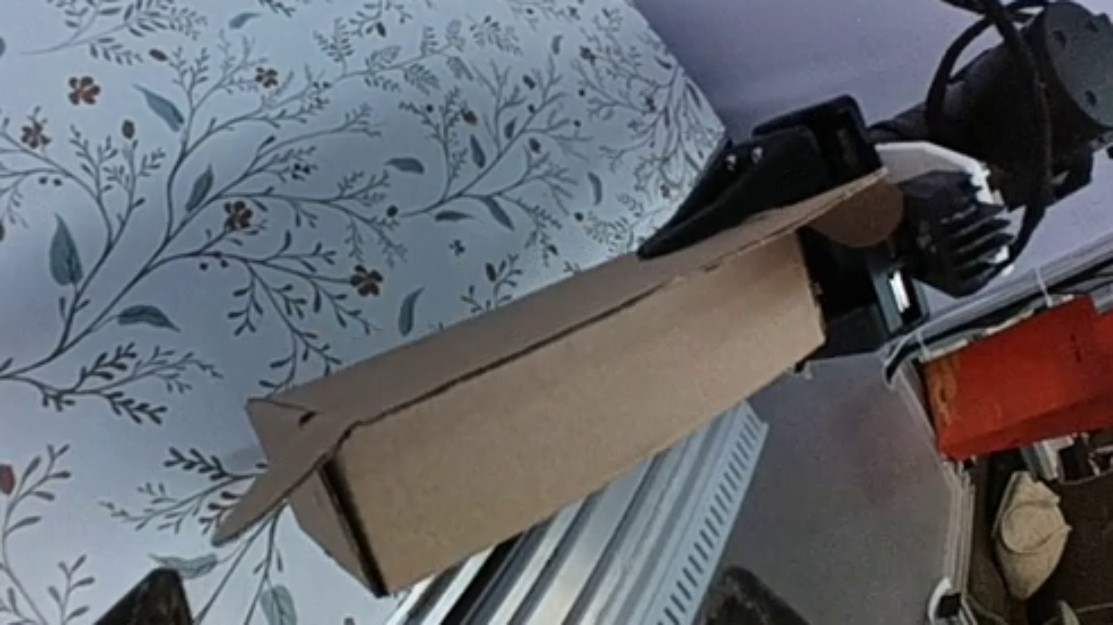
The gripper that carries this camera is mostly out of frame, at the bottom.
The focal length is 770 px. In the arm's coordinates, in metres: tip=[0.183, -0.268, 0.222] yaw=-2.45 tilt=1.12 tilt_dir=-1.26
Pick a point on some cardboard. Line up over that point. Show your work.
Cardboard: pixel (421, 456)
Spot straight below the gripper: (91, 611)
Offset right in the picture ≈ 0.045 m
Offset up in the picture ≈ 0.045 m
Picture right, in the arm's axes = (cos(yaw), sin(yaw)) = (cos(-2.45), sin(-2.45)) = (-0.770, -0.638)
Picture up, in the arm's axes = (-sin(yaw), cos(yaw)) = (0.638, -0.770)
Move = offset right × picture right + offset up × picture up = 0.045 × (-0.770, -0.638) + 0.045 × (0.638, -0.770) = (-0.006, -0.063) m
Target = tip + move = (0.183, -0.268) + (-0.006, -0.063) = (0.177, -0.331) m
Distance to move = √((-0.006)² + (-0.063)²) = 0.063 m
Lined up to begin with (within 0.02 m)? 0.063 ≥ 0.02, so no
